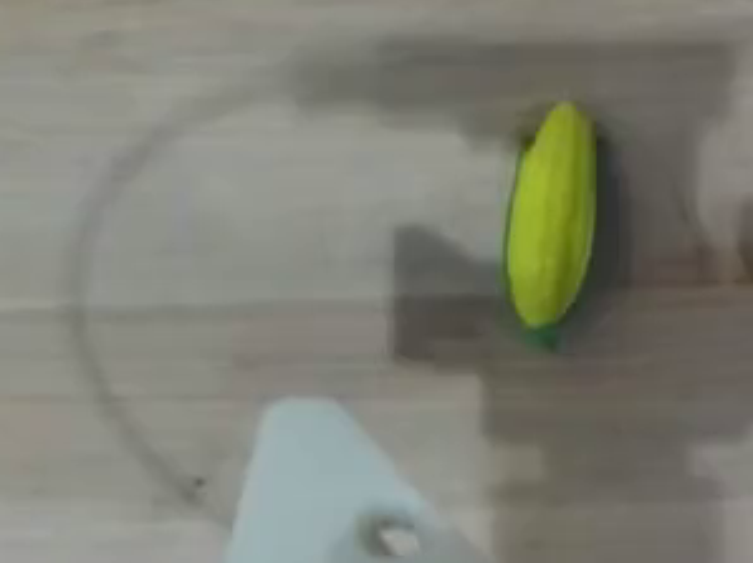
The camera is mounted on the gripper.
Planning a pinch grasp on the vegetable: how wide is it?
3.5 centimetres
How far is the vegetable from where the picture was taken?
Around 35.5 centimetres.
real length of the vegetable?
8.8 centimetres, roughly.
